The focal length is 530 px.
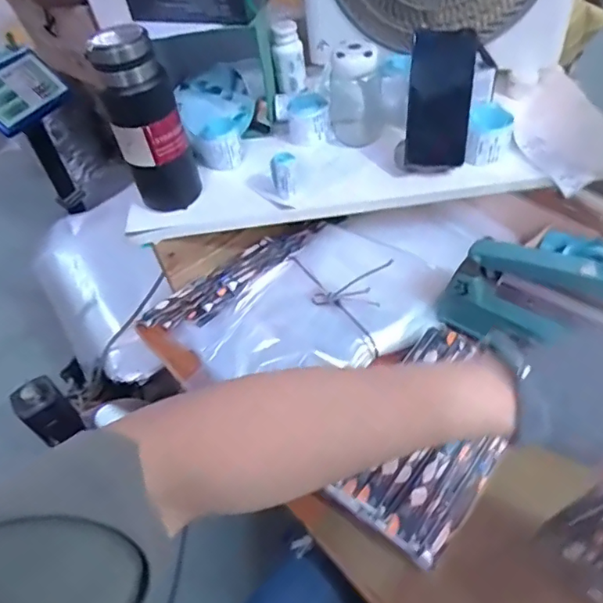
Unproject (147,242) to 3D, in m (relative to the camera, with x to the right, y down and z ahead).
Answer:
(-0.202, -0.079, 0.713)

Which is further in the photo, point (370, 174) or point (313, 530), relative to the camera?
point (370, 174)

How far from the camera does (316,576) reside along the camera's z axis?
55.6 cm

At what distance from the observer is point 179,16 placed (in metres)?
0.72

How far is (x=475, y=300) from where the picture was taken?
2.039 ft

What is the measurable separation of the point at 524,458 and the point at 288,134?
56.2 cm

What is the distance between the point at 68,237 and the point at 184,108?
52.4 cm

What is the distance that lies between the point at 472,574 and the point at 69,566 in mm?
454

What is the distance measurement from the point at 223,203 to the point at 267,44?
0.886 feet

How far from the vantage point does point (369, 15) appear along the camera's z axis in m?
0.81

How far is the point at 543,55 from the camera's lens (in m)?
0.77

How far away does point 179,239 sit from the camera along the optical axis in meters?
0.73

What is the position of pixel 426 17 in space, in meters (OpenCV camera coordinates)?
(0.184, -0.415, 0.769)

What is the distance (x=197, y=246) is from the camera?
0.76 metres

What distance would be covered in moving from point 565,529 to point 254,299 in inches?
17.67

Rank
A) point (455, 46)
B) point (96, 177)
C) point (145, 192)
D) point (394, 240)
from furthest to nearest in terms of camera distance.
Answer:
point (96, 177), point (394, 240), point (145, 192), point (455, 46)

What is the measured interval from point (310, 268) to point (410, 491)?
33.7cm

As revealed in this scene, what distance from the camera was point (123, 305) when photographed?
1295 mm

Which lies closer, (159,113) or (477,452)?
(477,452)

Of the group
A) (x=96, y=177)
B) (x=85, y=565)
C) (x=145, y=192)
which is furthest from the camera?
(x=96, y=177)

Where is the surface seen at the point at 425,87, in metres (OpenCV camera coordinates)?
(0.155, -0.267, 0.655)

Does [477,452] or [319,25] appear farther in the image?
[319,25]

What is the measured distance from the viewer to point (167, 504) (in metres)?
0.28
